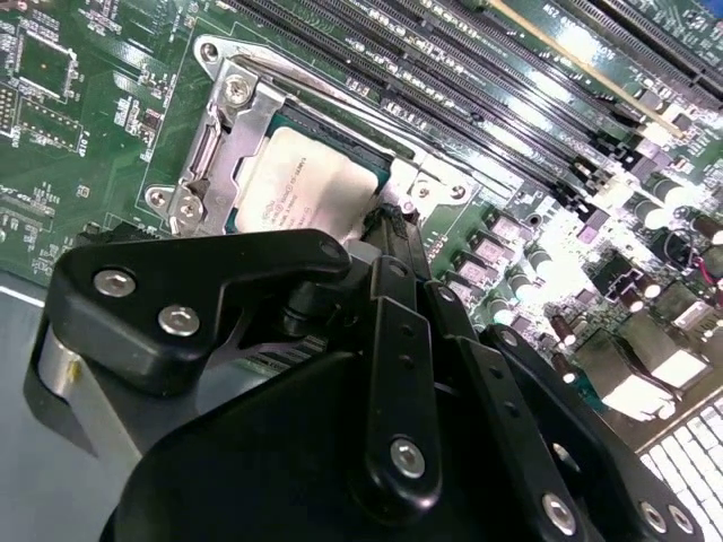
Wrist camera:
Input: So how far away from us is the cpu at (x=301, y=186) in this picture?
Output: 155mm
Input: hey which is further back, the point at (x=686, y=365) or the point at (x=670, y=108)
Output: the point at (x=686, y=365)
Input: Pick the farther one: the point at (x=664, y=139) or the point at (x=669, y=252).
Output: the point at (x=669, y=252)
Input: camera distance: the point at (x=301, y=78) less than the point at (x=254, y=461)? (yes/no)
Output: no
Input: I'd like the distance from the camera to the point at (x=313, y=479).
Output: 62mm
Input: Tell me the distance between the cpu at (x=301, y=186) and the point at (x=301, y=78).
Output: 35mm
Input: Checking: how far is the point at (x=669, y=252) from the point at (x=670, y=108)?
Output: 52mm
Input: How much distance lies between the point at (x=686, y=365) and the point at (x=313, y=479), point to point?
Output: 168mm
